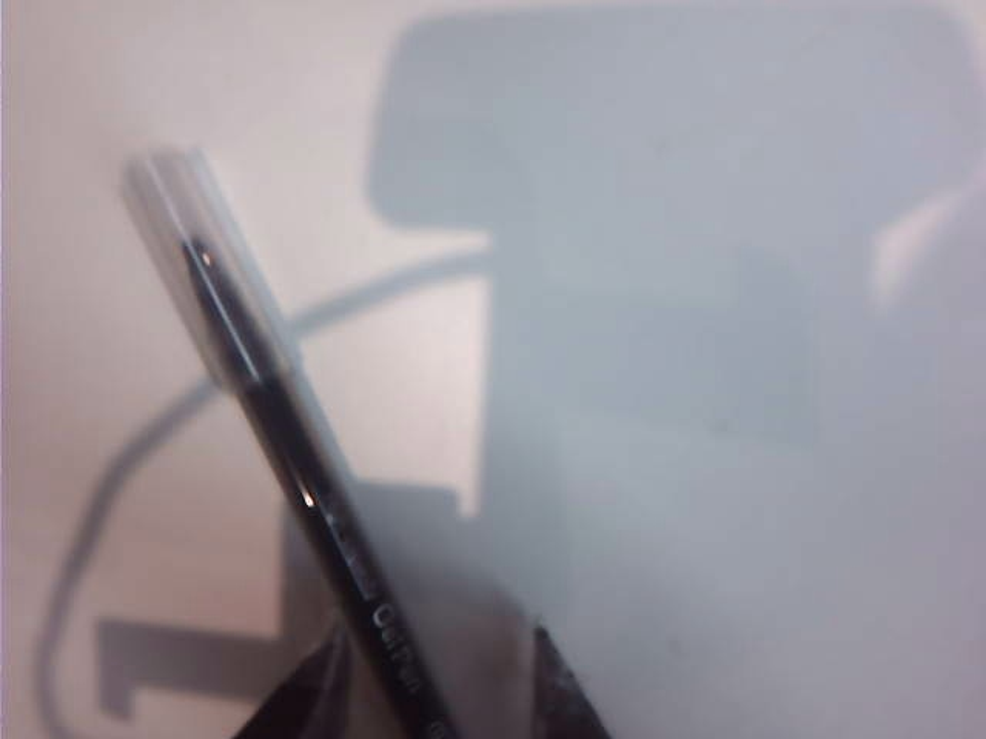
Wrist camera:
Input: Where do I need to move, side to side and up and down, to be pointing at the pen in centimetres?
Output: 3.9 cm left, then 3.4 cm up.
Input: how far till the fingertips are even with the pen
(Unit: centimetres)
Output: Roughly 4.1 cm.
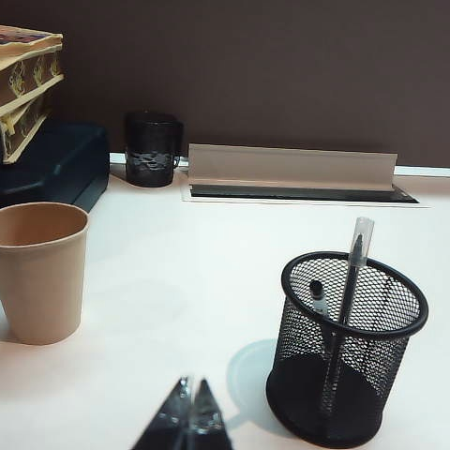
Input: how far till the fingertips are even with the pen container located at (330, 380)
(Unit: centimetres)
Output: Roughly 11.7 cm.
